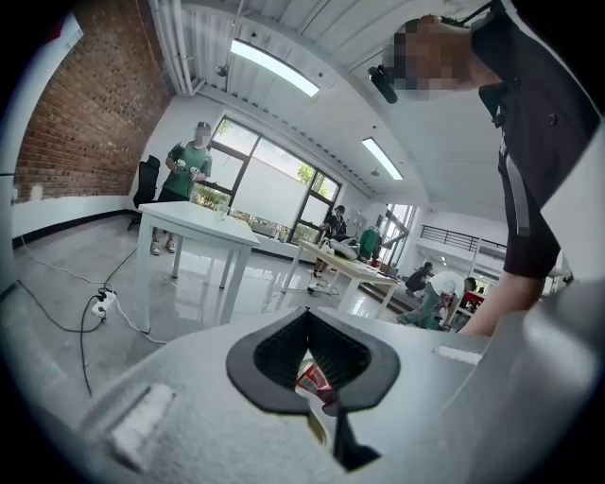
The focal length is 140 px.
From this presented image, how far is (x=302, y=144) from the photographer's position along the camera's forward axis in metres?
2.916

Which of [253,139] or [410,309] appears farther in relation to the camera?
[253,139]

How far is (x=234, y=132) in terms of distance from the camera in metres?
2.504

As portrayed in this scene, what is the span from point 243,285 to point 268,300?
37.1 cm

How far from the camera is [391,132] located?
1620mm

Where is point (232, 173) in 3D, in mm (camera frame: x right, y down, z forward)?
(-1555, -1373, 2742)

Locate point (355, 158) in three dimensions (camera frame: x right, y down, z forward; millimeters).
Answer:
(1213, -1857, 3012)

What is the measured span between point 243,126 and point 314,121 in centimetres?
154.7

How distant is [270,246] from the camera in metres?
3.399

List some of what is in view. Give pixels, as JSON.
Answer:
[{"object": "red can", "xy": [312, 379]}]

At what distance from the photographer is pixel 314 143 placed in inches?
119.29

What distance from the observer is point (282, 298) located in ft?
5.592

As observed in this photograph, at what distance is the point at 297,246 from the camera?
3.843 metres

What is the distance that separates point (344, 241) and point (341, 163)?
2817 mm

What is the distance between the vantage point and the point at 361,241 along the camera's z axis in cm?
469.5

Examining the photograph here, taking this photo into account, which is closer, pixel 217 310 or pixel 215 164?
pixel 217 310

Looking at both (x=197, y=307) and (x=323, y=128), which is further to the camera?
(x=323, y=128)

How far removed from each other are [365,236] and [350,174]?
6.912 ft
